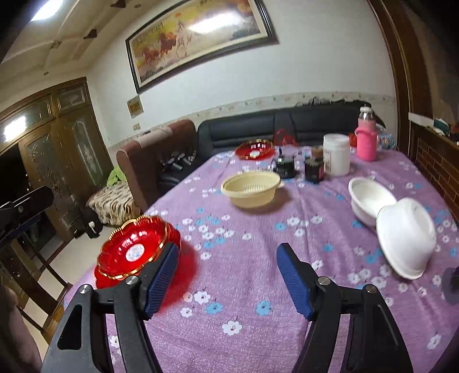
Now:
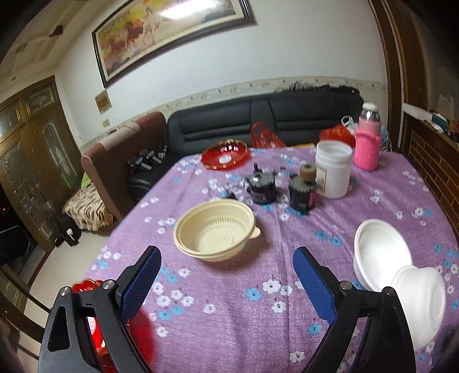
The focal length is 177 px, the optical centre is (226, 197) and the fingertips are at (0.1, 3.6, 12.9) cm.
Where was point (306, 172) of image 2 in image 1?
[316, 151]
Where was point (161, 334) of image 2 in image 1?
[205, 258]
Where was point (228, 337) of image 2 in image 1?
[262, 253]
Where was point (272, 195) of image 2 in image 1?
[292, 173]
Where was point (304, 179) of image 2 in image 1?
[314, 157]
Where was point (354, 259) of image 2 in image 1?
[352, 202]
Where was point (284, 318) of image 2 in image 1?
[304, 239]
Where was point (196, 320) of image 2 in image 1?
[235, 245]
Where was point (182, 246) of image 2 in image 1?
[227, 191]
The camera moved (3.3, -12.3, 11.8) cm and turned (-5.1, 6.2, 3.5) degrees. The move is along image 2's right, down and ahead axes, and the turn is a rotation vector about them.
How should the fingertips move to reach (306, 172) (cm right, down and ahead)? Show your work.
Same point in image 1: (316, 151)
Lens distortion: too large to triangulate
Depth by eye ≈ 30.0 cm
Right of the camera ≈ 14.8 cm
Down from the camera ≈ -4.7 cm
Offset = (right, down, depth) - fingertips = (14.8, -4.7, 30.0) - (0.1, 3.6, 12.9) = (14.7, -8.3, 17.1) cm
Would the fingertips close on that exact spot? no
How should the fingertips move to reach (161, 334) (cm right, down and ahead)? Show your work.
Same point in image 1: (205, 258)
Lens distortion: too large to triangulate
Depth by eye ≈ 19.8 cm
Right of the camera ≈ -10.1 cm
Down from the camera ≈ 21.3 cm
Offset = (right, down, depth) - fingertips = (-10.1, 21.3, 19.8) - (0.1, 3.6, 12.9) = (-10.2, 17.7, 6.9) cm
Would the fingertips close on that exact spot? no
